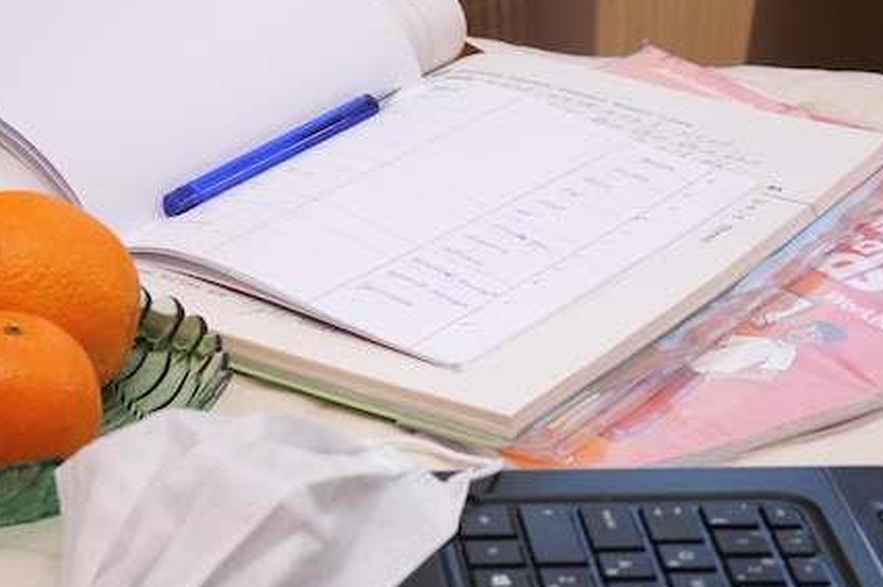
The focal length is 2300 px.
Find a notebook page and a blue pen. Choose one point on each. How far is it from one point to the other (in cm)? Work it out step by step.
Notebook page: at (453, 222), depth ≈ 78.0 cm
Blue pen: at (273, 151), depth ≈ 83.0 cm
Gap across the image ≈ 7.1 cm
Depth gap = 83.0 − 78.0 = 5.0 cm
Distance = √(gap across the image² + depth gap²) = √(7.1² + 5.0²) = 8.7 cm
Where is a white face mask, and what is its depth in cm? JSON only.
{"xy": [220, 554], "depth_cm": 58.3}
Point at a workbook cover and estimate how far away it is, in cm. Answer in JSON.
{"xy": [828, 311], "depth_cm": 75.6}
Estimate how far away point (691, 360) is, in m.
0.727
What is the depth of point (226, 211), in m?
0.794
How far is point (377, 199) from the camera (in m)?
0.795
